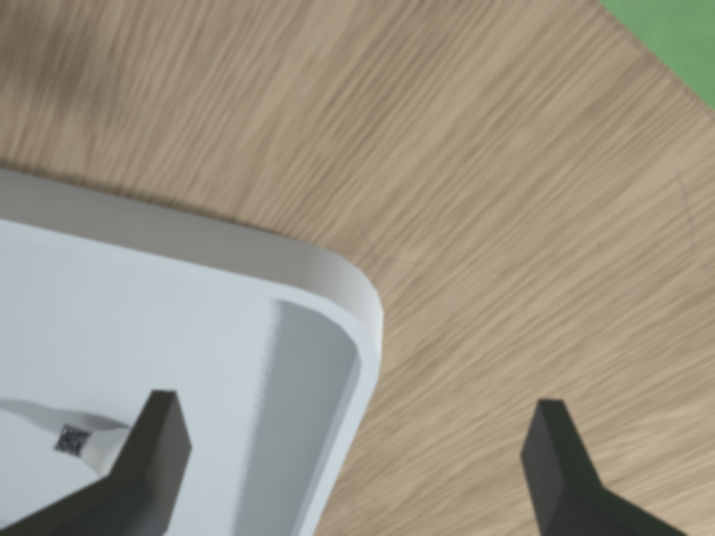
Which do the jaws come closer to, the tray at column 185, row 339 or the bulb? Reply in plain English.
The jaws are nearer to one of the tray and the bulb, namely the tray.
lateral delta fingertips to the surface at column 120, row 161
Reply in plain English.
The left/right gap between the gripper fingers and the surface at column 120, row 161 measures 8.0 centimetres left.
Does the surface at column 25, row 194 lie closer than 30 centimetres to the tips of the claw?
Yes.
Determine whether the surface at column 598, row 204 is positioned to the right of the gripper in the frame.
Yes.
